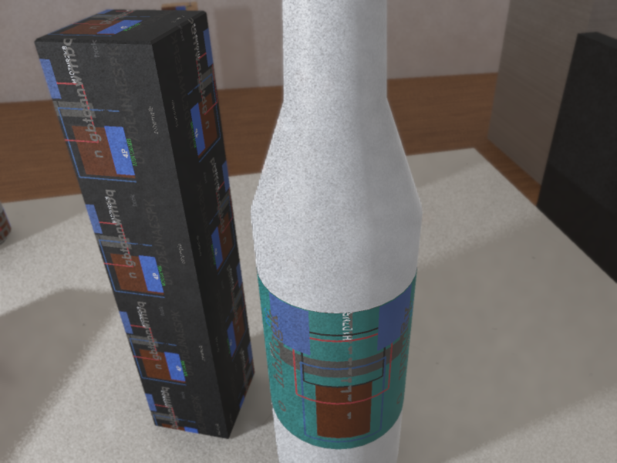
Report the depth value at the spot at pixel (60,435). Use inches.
The spot at pixel (60,435) sits about 10.8 inches away.
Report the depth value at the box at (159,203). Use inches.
The box at (159,203) sits about 7.6 inches away.
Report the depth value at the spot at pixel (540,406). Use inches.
The spot at pixel (540,406) sits about 11.0 inches away.
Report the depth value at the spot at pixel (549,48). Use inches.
The spot at pixel (549,48) sits about 62.2 inches away.
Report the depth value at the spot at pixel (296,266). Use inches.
The spot at pixel (296,266) sits about 6.6 inches away.
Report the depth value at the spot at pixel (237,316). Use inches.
The spot at pixel (237,316) sits about 10.3 inches away.
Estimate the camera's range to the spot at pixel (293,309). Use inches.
Close to 7.1 inches.
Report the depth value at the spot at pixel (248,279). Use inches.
Around 14.7 inches.
